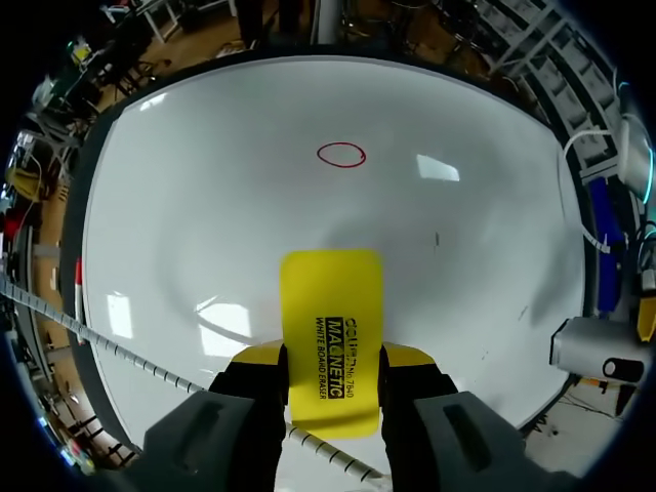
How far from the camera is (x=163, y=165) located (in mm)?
166

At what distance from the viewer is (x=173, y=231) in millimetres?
162

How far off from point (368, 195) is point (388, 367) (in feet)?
0.458

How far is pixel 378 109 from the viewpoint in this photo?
0.187 metres

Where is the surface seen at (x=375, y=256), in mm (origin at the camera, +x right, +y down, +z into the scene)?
(19, 3, 97)

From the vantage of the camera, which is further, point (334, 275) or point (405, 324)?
point (405, 324)

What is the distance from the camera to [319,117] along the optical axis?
0.181m

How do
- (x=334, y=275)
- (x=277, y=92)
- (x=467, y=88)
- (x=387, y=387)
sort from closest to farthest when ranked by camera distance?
(x=387, y=387)
(x=334, y=275)
(x=277, y=92)
(x=467, y=88)

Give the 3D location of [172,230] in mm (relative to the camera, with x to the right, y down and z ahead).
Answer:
(-151, -20, 162)

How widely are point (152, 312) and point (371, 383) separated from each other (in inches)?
8.23

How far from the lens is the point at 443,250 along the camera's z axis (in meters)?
0.179

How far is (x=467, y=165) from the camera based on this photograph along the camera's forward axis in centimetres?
19.0

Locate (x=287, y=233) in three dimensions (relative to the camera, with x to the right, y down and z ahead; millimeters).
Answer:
(-37, -14, 170)

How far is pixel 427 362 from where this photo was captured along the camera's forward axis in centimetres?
7.4

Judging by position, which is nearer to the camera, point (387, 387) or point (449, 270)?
point (387, 387)

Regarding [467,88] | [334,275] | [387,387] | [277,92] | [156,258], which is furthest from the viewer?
[467,88]

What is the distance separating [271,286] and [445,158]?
8.18 inches

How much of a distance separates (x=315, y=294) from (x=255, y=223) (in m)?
0.103

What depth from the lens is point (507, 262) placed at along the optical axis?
0.185 metres

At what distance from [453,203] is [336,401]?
19.2 cm

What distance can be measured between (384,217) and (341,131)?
0.091m

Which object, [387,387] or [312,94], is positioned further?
[312,94]

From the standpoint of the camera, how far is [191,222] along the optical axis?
0.538ft
